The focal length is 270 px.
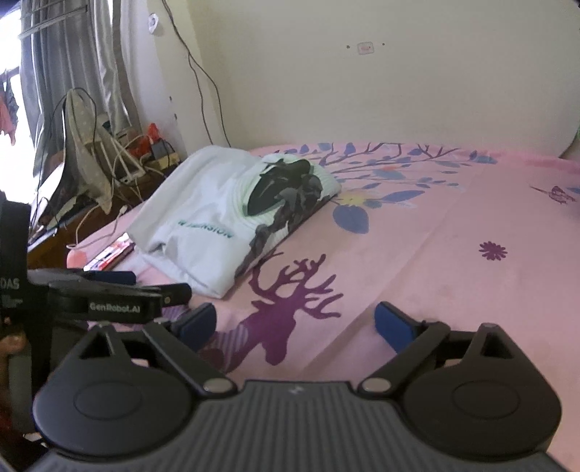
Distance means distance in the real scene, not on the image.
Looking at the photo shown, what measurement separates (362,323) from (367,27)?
19.59 inches

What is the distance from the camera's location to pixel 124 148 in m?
0.708

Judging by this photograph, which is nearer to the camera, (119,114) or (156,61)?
(156,61)

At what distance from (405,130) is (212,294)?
1.473 ft

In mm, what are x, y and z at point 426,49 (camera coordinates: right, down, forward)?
(216, -326, 324)

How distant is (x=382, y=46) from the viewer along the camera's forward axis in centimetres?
37.2

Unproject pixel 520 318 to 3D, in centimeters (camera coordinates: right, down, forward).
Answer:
(14.2, 4.7, 12.3)

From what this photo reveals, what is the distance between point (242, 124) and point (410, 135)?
0.502m

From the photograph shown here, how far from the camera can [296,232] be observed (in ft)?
0.896

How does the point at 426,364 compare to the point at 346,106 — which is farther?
the point at 346,106

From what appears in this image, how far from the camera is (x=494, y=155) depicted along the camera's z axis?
1.148 feet

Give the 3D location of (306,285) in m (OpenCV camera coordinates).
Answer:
(0.007, 0.031, 0.199)

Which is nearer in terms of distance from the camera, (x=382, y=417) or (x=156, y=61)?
(x=382, y=417)

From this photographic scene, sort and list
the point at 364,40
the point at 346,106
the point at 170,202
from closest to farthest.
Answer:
the point at 170,202, the point at 364,40, the point at 346,106

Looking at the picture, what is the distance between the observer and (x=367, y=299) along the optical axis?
0.569 feet

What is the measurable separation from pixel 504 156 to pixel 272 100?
54.6 cm

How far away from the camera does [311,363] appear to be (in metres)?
0.139

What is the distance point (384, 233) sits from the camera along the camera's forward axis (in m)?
0.240

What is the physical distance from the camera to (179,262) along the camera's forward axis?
22.0cm

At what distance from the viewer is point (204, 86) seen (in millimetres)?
733

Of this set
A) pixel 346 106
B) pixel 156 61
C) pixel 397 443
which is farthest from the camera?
pixel 156 61

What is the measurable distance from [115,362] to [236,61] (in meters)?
0.789

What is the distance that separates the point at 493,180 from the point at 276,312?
334mm
